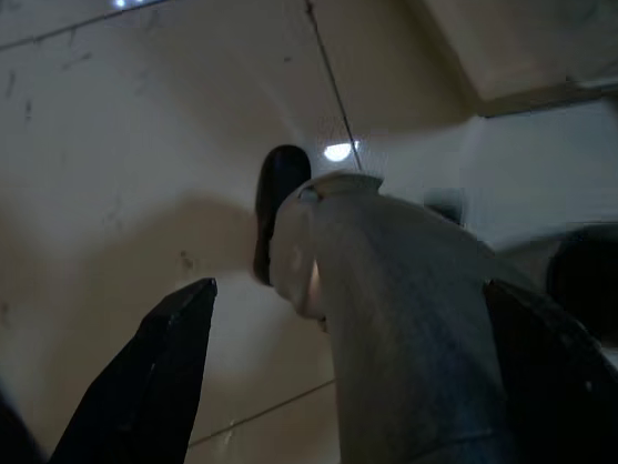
Pixel column 21, row 30 appears at a camera distance of 20.3 inches.
As the crow flies, pixel column 307, row 62 to pixel column 240, row 339 is 14.7 inches.
The photo places pixel column 159, row 359 at a depth of 3.1 inches.
The camera sees pixel column 310, row 191 at a depth of 12.9 inches.
The range from the camera to pixel column 240, row 339 is 23.8 inches.
